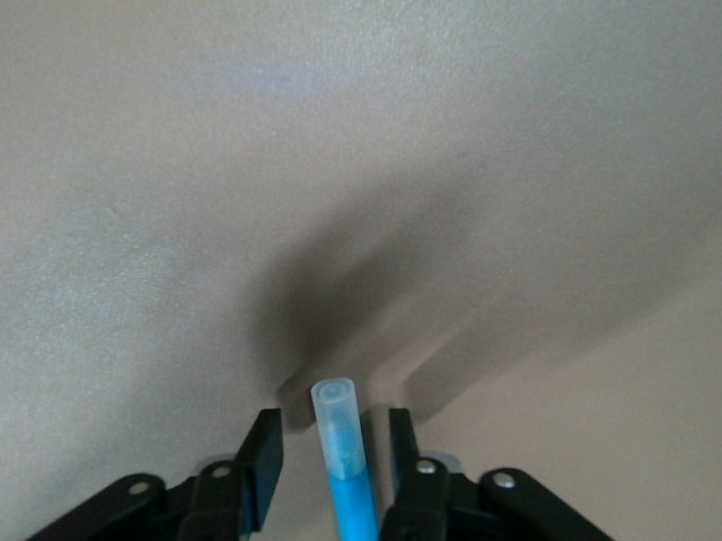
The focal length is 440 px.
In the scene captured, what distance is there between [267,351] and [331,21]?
11.0 cm

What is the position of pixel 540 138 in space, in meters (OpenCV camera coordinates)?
(0.058, -0.044, 0.141)

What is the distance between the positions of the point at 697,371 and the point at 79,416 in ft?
0.80

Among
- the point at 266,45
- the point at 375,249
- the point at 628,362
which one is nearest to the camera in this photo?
the point at 266,45

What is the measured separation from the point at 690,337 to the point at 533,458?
7.9cm

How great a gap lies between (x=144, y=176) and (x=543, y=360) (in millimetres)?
155

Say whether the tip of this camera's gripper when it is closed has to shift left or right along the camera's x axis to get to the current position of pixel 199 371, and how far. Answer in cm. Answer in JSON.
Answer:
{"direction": "left", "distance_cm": 5.0}

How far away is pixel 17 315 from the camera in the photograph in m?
0.15

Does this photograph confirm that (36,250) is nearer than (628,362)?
Yes

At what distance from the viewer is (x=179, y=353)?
0.16 m

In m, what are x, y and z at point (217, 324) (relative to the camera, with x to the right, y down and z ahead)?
(-0.052, 0.018, 0.154)

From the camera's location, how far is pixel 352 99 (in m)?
0.13

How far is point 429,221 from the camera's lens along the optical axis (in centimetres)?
14.7

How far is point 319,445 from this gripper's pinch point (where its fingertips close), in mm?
15

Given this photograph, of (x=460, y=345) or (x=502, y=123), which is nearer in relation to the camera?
(x=502, y=123)

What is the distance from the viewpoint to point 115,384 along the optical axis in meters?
0.16

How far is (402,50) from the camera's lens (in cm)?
13.0

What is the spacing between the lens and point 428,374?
0.17 metres

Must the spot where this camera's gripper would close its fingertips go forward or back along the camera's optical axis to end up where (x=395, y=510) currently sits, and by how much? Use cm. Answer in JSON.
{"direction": "back", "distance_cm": 7.2}

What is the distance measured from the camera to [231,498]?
0.10 metres

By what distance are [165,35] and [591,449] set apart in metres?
0.22

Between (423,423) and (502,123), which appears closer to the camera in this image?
(502,123)

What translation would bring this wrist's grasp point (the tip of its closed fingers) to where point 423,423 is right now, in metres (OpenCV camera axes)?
(0.035, 0.000, 0.009)

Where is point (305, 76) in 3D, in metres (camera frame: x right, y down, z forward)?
(-0.018, -0.059, 0.131)

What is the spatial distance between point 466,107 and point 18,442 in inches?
7.97

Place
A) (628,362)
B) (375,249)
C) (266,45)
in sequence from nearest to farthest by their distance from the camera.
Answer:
1. (266,45)
2. (375,249)
3. (628,362)

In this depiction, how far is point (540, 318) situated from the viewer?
0.16m
